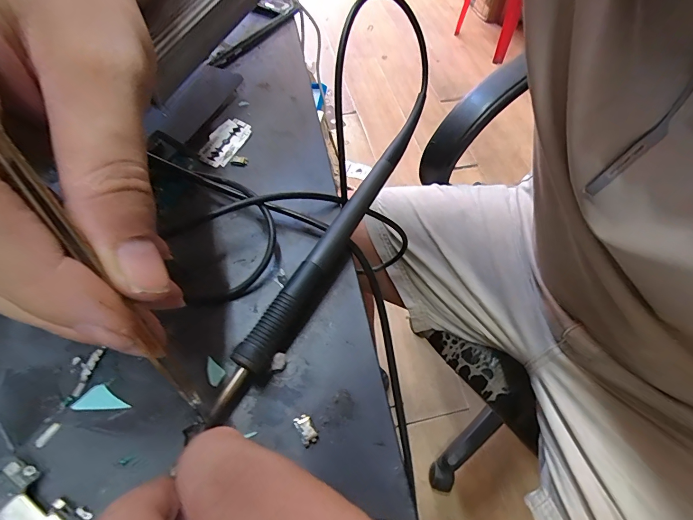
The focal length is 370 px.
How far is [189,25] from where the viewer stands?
8.15 inches

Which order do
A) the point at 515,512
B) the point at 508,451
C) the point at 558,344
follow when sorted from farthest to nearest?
the point at 508,451
the point at 515,512
the point at 558,344

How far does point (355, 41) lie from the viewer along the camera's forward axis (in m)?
1.892

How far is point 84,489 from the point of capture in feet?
0.448

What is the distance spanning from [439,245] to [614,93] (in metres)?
0.270

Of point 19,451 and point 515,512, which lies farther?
point 515,512

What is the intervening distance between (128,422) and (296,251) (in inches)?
4.16

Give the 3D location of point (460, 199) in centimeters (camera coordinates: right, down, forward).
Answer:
(14.9, -7.8, 48.6)

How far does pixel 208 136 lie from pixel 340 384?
0.582 feet

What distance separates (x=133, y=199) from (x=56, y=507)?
0.114 m

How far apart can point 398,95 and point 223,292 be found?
1.613m

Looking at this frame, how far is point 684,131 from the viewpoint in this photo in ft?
0.611

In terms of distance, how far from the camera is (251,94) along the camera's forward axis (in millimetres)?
276

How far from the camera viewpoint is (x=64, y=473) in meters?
0.140

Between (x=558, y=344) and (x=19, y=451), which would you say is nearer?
(x=19, y=451)

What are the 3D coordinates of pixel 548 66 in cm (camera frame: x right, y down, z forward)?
(12.2, -11.7, 22.4)

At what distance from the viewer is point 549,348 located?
39.1cm

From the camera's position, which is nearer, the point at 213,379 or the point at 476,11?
the point at 213,379

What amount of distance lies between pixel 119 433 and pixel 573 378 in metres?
0.390

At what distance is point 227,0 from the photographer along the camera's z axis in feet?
0.749

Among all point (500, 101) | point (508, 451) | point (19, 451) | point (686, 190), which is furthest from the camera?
point (508, 451)

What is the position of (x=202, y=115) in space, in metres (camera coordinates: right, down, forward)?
(-0.097, -0.097, 0.250)

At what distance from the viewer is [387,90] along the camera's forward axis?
1610mm
